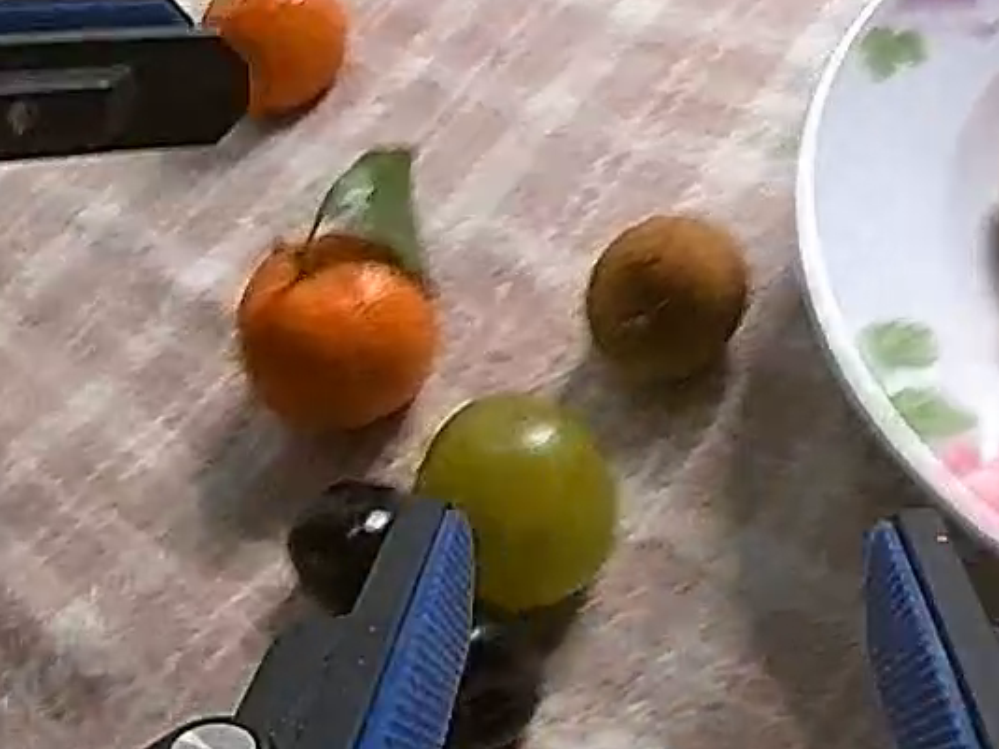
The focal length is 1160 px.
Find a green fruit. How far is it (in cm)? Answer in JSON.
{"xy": [523, 495], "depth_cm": 16.9}
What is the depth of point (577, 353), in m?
0.217
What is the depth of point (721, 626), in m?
0.175
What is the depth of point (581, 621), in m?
0.180
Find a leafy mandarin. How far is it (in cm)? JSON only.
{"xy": [337, 322], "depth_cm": 19.6}
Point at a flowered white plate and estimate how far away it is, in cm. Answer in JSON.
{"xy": [884, 262], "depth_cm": 18.3}
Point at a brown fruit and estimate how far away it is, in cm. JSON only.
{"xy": [663, 299], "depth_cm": 19.5}
